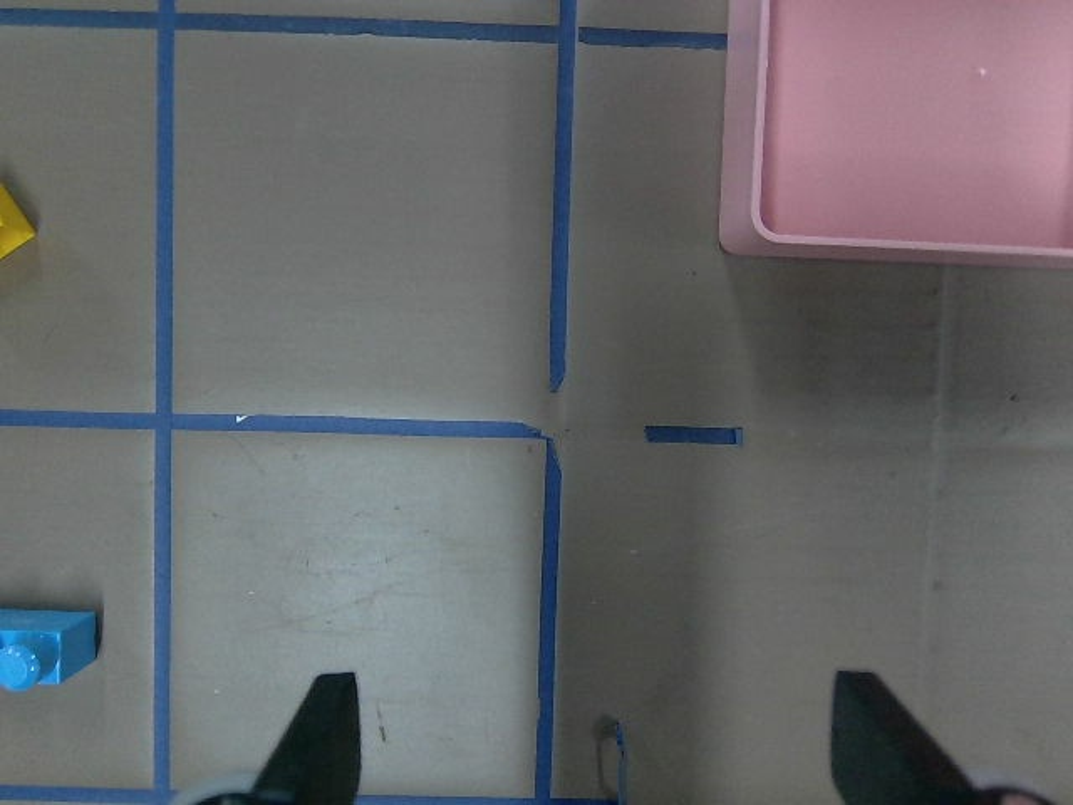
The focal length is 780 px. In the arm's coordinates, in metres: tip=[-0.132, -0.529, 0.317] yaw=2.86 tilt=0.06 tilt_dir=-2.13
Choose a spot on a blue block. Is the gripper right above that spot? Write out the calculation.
Blue block: at (46, 646)
Going straight down, the gripper lands at: (553, 472)
Offset right in the image ≈ -0.292 m
Offset up in the image ≈ -0.092 m
Image right, in the arm's axes = (cos(yaw), sin(yaw)) = (cos(2.86), sin(2.86)) = (-0.961, 0.278)
Image up, in the arm's axes = (-sin(yaw), cos(yaw)) = (-0.278, -0.961)
Move = offset right × image right + offset up × image up = -0.292 × (-0.961, 0.278) + (-0.092) × (-0.278, -0.961) = (0.306, 0.007) m
Target = tip + move = (-0.132, -0.529) + (0.306, 0.007) = (0.174, -0.522) m
Length of the move = √(0.306² + 0.007²) = 0.306 m
Lined up (within 0.02 m)? 0.306 ≥ 0.02, so no
